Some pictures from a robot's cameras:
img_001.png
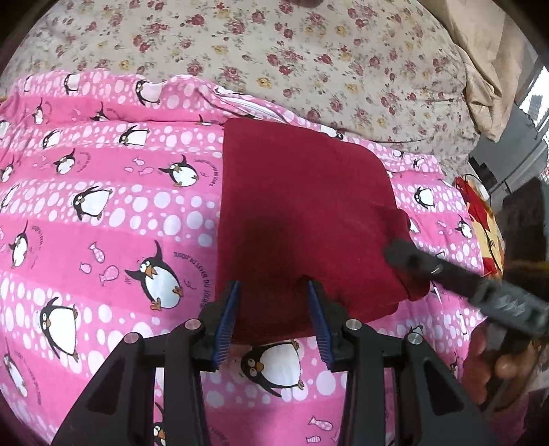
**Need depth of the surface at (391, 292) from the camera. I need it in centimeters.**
Around 13.6 centimetres

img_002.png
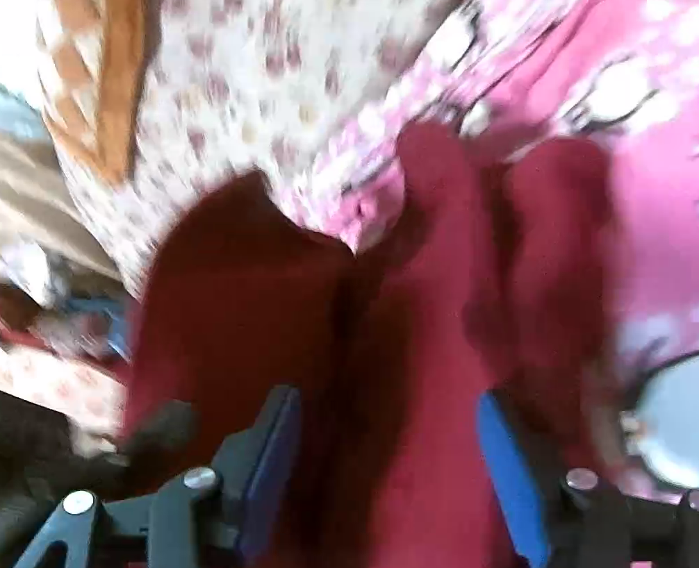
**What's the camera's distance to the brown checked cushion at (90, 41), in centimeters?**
Around 34.4 centimetres

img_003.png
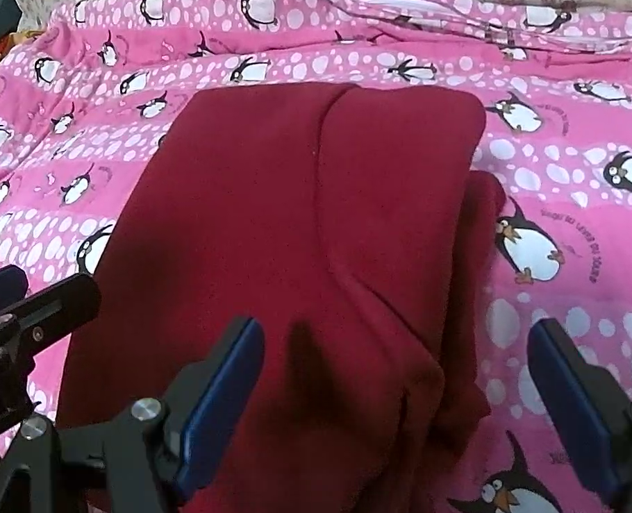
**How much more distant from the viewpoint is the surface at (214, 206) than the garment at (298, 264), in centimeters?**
Around 3.6 centimetres

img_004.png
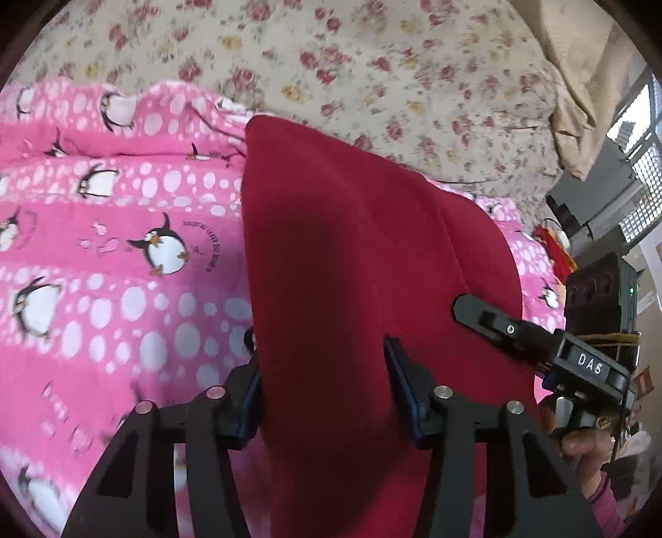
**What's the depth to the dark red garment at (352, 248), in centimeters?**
Around 10.4 centimetres

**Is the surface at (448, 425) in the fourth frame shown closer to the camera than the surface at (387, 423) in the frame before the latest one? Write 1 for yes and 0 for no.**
1

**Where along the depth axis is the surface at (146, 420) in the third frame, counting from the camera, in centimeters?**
Around 7.7 centimetres

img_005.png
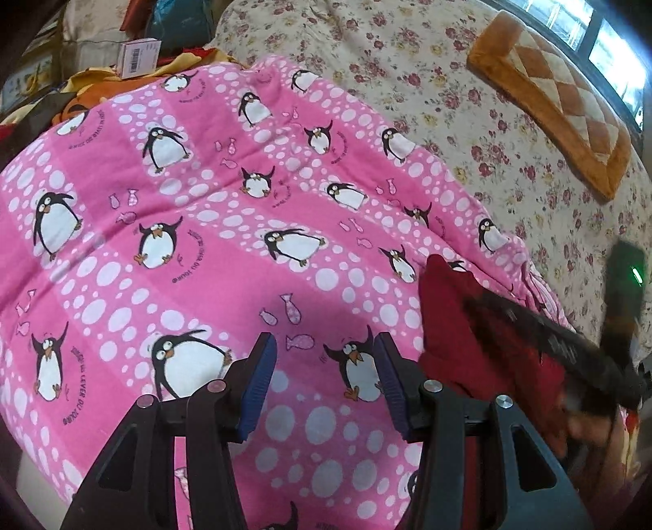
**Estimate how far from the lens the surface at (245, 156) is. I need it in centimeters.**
Around 27.3 centimetres

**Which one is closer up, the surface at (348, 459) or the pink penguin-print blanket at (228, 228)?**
The surface at (348, 459)

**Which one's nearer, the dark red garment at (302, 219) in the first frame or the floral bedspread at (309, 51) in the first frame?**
The dark red garment

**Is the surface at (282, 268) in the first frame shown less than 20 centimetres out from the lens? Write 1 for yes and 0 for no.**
1

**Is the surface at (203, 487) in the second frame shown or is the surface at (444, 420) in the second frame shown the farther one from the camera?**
The surface at (444, 420) in the second frame shown

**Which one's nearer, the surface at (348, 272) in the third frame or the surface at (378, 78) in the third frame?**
The surface at (348, 272) in the third frame

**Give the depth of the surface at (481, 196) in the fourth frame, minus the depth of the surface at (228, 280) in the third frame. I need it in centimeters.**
20.7 centimetres

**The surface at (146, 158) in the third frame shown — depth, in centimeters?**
Around 36.5 centimetres

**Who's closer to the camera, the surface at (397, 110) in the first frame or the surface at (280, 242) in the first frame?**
The surface at (280, 242) in the first frame

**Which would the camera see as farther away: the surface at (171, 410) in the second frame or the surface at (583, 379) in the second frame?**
The surface at (171, 410) in the second frame

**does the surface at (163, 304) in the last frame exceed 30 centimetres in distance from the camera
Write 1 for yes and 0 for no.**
0

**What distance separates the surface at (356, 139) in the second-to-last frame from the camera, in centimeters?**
Around 26.4 centimetres

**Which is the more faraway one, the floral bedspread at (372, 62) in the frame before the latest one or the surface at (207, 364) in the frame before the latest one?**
The floral bedspread at (372, 62) in the frame before the latest one

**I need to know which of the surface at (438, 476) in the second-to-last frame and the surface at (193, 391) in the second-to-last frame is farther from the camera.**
The surface at (193, 391) in the second-to-last frame

